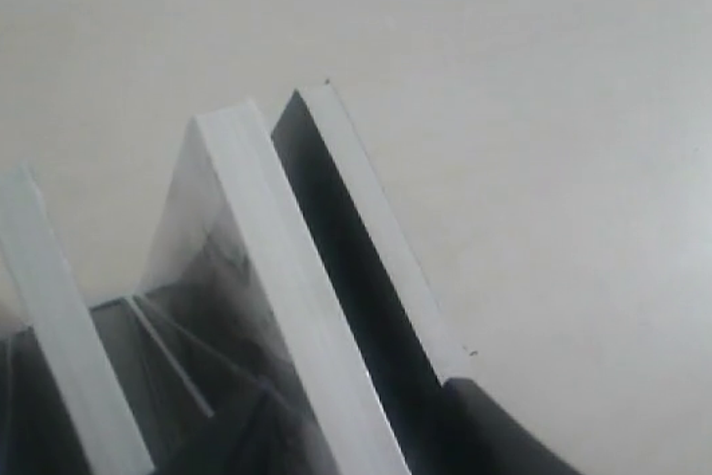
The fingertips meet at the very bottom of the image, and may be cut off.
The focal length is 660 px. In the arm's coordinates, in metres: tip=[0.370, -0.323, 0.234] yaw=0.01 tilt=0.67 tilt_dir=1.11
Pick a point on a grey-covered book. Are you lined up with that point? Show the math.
Grey-covered book: at (317, 393)
Going straight down, the gripper lands at: (287, 452)
Gap right in the image ≈ 0.002 m
Gap up in the image ≈ 0.014 m
Image right, in the arm's axes = (cos(yaw), sin(yaw)) = (cos(0.01), sin(0.01)) = (1.000, 0.010)
Image up, in the arm's axes = (-sin(yaw), cos(yaw)) = (-0.010, 1.000)
Move = gap right × image right + gap up × image up = 0.002 × (1.000, 0.010) + 0.014 × (-0.010, 1.000) = (0.002, 0.014) m
Target = tip + move = (0.370, -0.323) + (0.002, 0.014) = (0.372, -0.309) m
Distance to move = √(0.002² + 0.014²) = 0.014 m
Lined up (within 0.02 m)? 0.014 < 0.02, so yes
